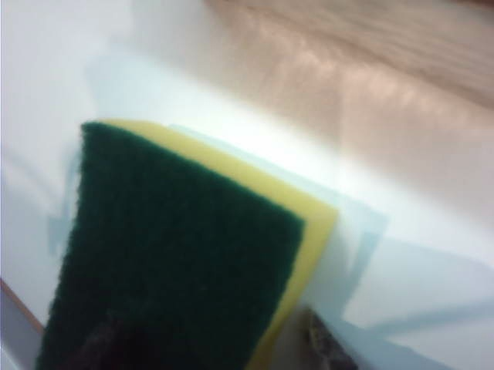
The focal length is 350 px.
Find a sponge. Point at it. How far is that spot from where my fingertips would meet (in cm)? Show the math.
Where the fingertips would meet: pixel (218, 320), depth ≈ 9.6 cm
Sponge: pixel (194, 250), depth ≈ 9.0 cm
Ahead = object depth - fingertip depth = 9.0 - 9.6 = -0.6 cm
Right of the fingertips ≈ -0.6 cm
Down from the fingertips ≈ -2.0 cm
Distance = √(ahead² + right² + down²) = √((-0.6)² + (-0.6)² + (-2.0)²) = 2.2 cm
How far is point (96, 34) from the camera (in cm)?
13.1
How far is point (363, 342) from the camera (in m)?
0.097
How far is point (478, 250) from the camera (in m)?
0.082
